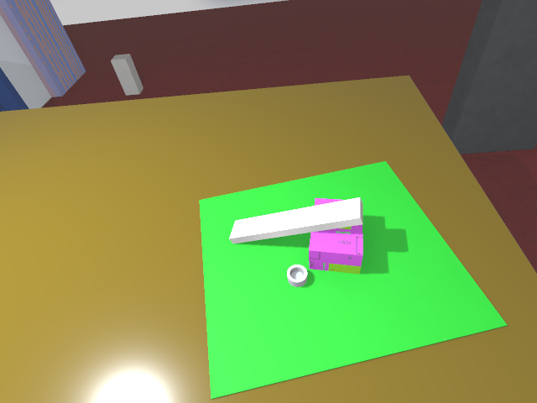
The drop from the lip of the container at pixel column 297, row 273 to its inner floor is 1.1 centimeters.
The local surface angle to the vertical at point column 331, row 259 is 0 deg.
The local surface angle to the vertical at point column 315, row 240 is 90 deg.
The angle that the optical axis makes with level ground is 45 deg.
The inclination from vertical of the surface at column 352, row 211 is 70 deg.
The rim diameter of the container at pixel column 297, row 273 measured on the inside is 2.1 centimeters.
